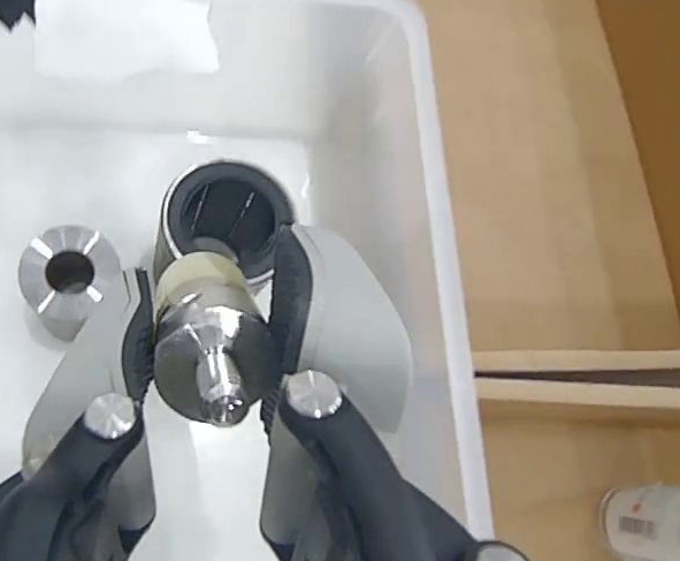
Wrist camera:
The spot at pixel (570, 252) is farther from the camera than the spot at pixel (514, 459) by 4.7 centimeters.
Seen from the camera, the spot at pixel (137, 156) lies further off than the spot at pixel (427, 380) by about 7.1 centimeters.
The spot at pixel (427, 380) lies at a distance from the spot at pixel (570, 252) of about 18.2 centimeters.
